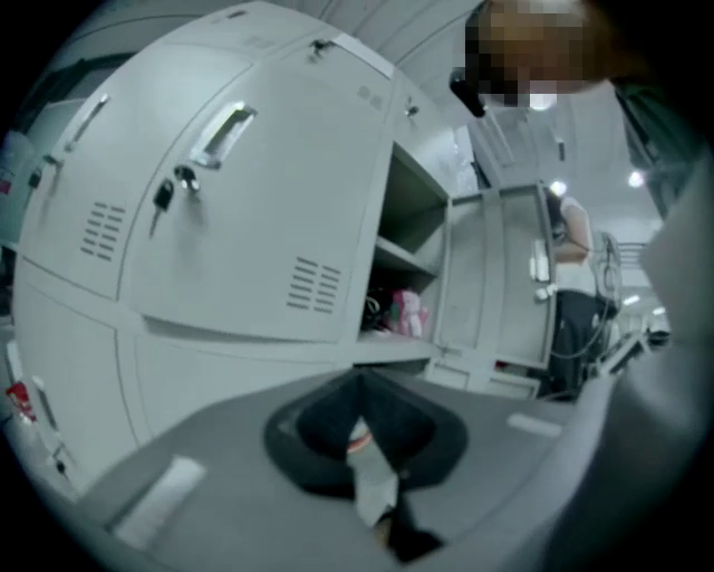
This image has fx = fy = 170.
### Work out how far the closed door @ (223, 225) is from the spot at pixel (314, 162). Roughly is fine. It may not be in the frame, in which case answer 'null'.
148 mm

